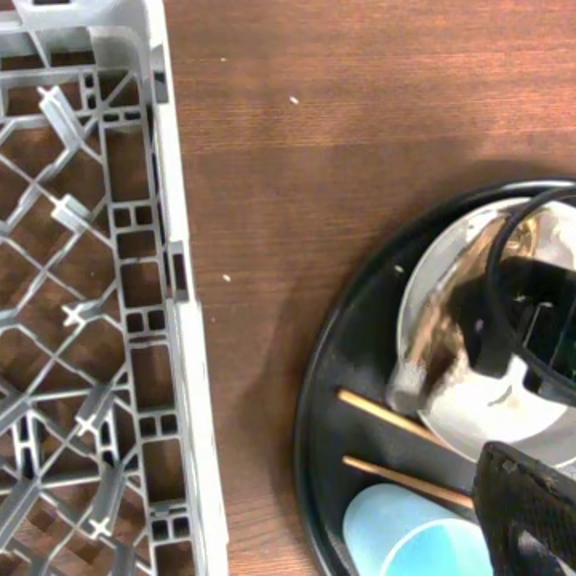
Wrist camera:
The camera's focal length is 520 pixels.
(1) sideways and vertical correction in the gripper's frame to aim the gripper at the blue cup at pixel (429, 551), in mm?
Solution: right by 122, down by 206
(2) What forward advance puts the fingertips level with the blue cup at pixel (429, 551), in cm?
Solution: 13.9
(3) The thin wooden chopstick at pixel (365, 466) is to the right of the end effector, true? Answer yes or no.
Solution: Yes.
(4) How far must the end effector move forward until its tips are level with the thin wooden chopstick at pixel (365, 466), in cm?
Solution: 19.6
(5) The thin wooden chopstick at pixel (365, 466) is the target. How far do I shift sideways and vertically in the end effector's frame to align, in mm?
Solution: right by 95, down by 194
